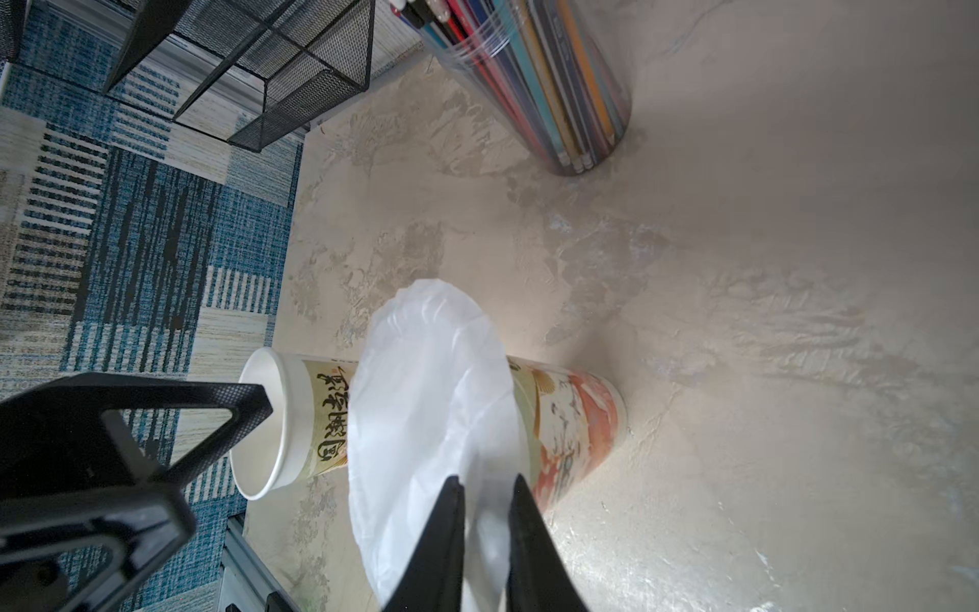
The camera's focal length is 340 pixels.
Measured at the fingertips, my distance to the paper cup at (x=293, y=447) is 16.2 centimeters.
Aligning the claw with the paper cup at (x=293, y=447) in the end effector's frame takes 11.5 centimeters to the left and 7.7 centimeters down.
